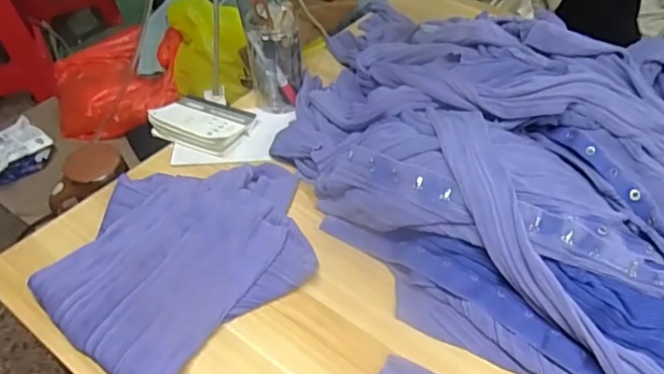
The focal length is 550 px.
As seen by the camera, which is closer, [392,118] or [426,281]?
[426,281]

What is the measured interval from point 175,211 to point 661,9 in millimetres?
2323

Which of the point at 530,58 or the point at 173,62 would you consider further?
the point at 173,62

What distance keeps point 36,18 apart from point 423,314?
2.162 meters

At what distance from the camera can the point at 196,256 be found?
26.97 inches

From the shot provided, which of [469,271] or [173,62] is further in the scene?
[173,62]

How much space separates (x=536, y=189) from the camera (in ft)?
1.979

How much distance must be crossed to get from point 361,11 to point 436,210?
667mm

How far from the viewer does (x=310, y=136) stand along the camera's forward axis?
0.800m

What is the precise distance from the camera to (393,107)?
745 millimetres

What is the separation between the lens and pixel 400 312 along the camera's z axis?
64.2 centimetres

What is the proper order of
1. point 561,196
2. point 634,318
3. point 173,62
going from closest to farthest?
point 634,318 < point 561,196 < point 173,62

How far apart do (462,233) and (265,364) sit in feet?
0.854

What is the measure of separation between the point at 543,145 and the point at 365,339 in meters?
0.341

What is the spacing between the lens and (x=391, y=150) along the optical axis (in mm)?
678

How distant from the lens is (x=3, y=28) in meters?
1.869

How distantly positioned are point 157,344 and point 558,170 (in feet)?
1.637

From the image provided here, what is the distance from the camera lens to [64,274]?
26.09 inches

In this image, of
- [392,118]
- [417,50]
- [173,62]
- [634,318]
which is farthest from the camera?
[173,62]

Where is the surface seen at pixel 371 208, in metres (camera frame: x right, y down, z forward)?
(0.050, 0.027, 0.689)

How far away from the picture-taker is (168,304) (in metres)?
0.644

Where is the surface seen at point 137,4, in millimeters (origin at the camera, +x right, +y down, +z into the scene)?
(-868, -817, 2524)

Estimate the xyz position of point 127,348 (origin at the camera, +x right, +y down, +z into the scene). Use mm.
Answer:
(-218, 172, 609)
